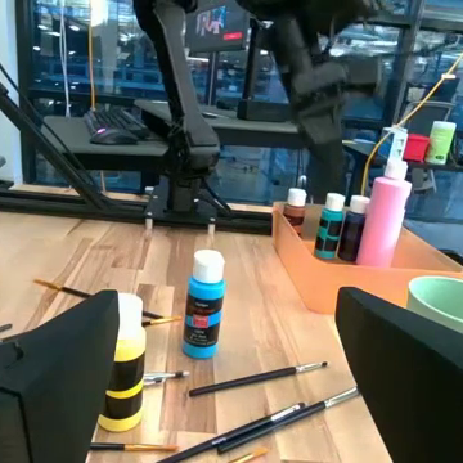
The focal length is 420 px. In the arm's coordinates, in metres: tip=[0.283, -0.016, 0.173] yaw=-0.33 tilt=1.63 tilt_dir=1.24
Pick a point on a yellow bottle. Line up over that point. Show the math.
Yellow bottle: at (120, 417)
Going straight down, the gripper lands: below the picture
Gap right in the picture ≈ -0.050 m
Gap up in the picture ≈ 0.145 m
Picture right, in the arm's axes = (cos(yaw), sin(yaw)) = (cos(-0.33), sin(-0.33)) = (0.946, -0.324)
Picture up, in the arm's axes = (-sin(yaw), cos(yaw)) = (0.324, 0.946)
Move = gap right × picture right + gap up × picture up = -0.050 × (0.946, -0.324) + 0.145 × (0.324, 0.946) = (0.000, 0.153) m
Target = tip + move = (0.283, -0.016) + (0.000, 0.153) = (0.283, 0.137) m
Distance to move = √(0.000² + 0.153²) = 0.153 m
Already lined up (within 0.02 m)? 0.153 ≥ 0.02, so no
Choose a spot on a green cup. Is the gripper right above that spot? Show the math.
Green cup: at (452, 301)
Going straight down, the gripper lands: below the picture
Gap right in the picture ≈ 0.217 m
Gap up in the picture ≈ 0.218 m
Picture right, in the arm's axes = (cos(yaw), sin(yaw)) = (cos(-0.33), sin(-0.33)) = (0.946, -0.324)
Picture up, in the arm's axes = (-sin(yaw), cos(yaw)) = (0.324, 0.946)
Move = gap right × picture right + gap up × picture up = 0.217 × (0.946, -0.324) + 0.218 × (0.324, 0.946) = (0.276, 0.136) m
Target = tip + move = (0.283, -0.016) + (0.276, 0.136) = (0.559, 0.120) m
Distance to move = √(0.276² + 0.136²) = 0.308 m
Lined up (within 0.02 m)? 0.308 ≥ 0.02, so no
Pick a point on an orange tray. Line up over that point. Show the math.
Orange tray: at (320, 277)
Going straight down, the gripper lands: below the picture
Gap right in the picture ≈ 0.144 m
Gap up in the picture ≈ 0.338 m
Picture right, in the arm's axes = (cos(yaw), sin(yaw)) = (cos(-0.33), sin(-0.33)) = (0.946, -0.324)
Picture up, in the arm's axes = (-sin(yaw), cos(yaw)) = (0.324, 0.946)
Move = gap right × picture right + gap up × picture up = 0.144 × (0.946, -0.324) + 0.338 × (0.324, 0.946) = (0.246, 0.273) m
Target = tip + move = (0.283, -0.016) + (0.246, 0.273) = (0.529, 0.257) m
Distance to move = √(0.246² + 0.273²) = 0.367 m
Already lined up (within 0.02 m)? 0.367 ≥ 0.02, so no
